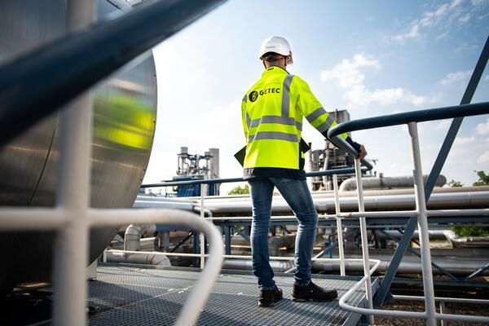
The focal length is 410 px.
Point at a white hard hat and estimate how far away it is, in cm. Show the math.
Position in the image: (277, 47)
Endpoints: (262, 43), (291, 52)
Apparent size = sqrt((291 - 262)^2 + (52 - 43)^2) = 30 px
Physical size ≈ 21.3 cm
Depth = focal length * physical size / apparent size = 410 * 21.3 / 30 = 291.1 cm
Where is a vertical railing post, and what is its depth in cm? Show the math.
Position in the image: (364, 236)
Endpoints: (356, 158), (371, 323)
Apparent size = sqrt((371 - 356)^2 + (323 - 158)^2) = 166 px
Physical size ≈ 104.7 cm
Depth = focal length * physical size / apparent size = 410 * 104.7 / 166 = 258.6 cm
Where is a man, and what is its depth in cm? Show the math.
Position in the image: (283, 166)
Endpoints: (275, 37), (292, 298)
Apparent size = sqrt((292 - 275)^2 + (298 - 37)^2) = 262 px
Physical size ≈ 177.4 cm
Depth = focal length * physical size / apparent size = 410 * 177.4 / 262 = 277.6 cm
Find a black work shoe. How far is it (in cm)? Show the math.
Position in the image: (312, 292)
Endpoints: (292, 292), (337, 294)
Apparent size = sqrt((337 - 292)^2 + (294 - 292)^2) = 45 px
Physical size ≈ 31.4 cm
Depth = focal length * physical size / apparent size = 410 * 31.4 / 45 = 286.1 cm
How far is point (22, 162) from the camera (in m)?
1.893
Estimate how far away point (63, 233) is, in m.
1.083
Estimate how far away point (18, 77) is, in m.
0.978
